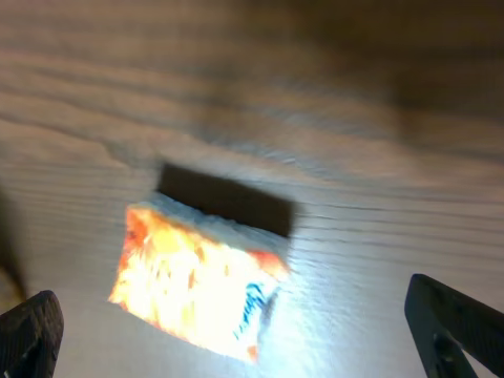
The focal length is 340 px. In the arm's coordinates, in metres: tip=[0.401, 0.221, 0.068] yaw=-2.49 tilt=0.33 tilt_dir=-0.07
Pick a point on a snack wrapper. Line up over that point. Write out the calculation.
Snack wrapper: at (203, 272)
Where the gripper would land: (255, 244)
Offset right in the picture ~ -0.020 m
Offset up in the picture ~ -0.010 m
Picture right, in the arm's axes = (cos(yaw), sin(yaw)) = (cos(-2.49), sin(-2.49)) = (-0.795, -0.606)
Picture up, in the arm's axes = (-sin(yaw), cos(yaw)) = (0.606, -0.795)
Move = offset right * picture right + offset up * picture up = -0.020 * (-0.795, -0.606) + (-0.010) * (0.606, -0.795) = (0.010, 0.020) m
New position = tip + move = (0.401, 0.221) + (0.010, 0.020) = (0.411, 0.241) m
Distance to move = sqrt(0.010**2 + 0.020**2) = 0.022 m
Already lined up (within 0.02 m)? 0.022 >= 0.02, so no
